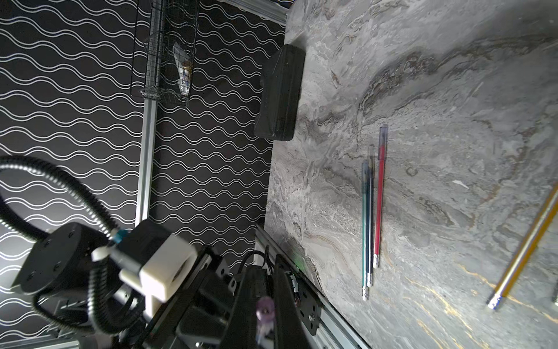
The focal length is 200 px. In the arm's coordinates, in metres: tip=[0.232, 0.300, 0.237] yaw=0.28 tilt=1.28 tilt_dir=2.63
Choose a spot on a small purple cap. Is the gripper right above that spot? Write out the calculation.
Small purple cap: at (264, 303)
Spot straight below the gripper: (495, 260)
Error right in the picture ≈ 0.017 m (measured parallel to the ground, though from here the point appears left of the landing spot)
Error up in the picture ≈ -0.003 m
Picture right, in the arm's axes = (cos(yaw), sin(yaw)) = (cos(0.28), sin(0.28)) = (0.961, 0.276)
Picture up, in the arm's axes = (-sin(yaw), cos(yaw)) = (-0.276, 0.961)
Move = error right * picture right + error up * picture up = 0.017 * (0.961, 0.276) + (-0.003) * (-0.276, 0.961) = (0.017, 0.002) m
Target = tip + move = (0.232, 0.300) + (0.017, 0.002) = (0.249, 0.302) m
Length of the move = sqrt(0.017^2 + 0.002^2) = 0.017 m
Lined up (within 0.02 m)? 0.017 < 0.02, so yes
